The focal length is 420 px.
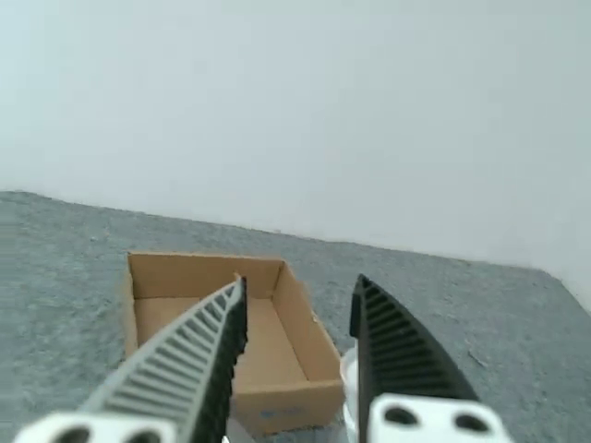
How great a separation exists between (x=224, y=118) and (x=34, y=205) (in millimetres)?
255

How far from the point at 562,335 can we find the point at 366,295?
67.8cm

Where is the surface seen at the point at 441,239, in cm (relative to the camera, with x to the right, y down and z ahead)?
(27.1, 2.4, 76.7)

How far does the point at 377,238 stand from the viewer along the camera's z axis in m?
0.72

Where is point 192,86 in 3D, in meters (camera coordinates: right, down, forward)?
(-0.125, -0.172, 0.512)

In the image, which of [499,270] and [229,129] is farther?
[499,270]

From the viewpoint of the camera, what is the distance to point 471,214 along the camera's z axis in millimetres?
747

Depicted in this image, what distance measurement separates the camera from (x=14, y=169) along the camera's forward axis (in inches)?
20.66

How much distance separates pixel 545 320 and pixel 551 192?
237mm

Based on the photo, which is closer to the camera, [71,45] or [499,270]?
[71,45]

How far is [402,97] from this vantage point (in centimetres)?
58.6

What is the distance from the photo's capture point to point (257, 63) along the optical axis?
1.680 feet

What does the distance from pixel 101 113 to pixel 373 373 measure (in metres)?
0.52

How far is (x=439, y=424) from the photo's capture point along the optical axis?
0.231ft

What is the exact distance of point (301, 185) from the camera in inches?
25.12

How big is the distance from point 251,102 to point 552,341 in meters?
0.56

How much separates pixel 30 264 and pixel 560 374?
0.67 meters

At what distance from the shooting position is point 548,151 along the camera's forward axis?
69.8 cm

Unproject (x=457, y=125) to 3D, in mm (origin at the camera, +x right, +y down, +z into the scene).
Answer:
(247, -154, 632)

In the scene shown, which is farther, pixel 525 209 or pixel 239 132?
pixel 525 209

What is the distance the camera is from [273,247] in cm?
63.0
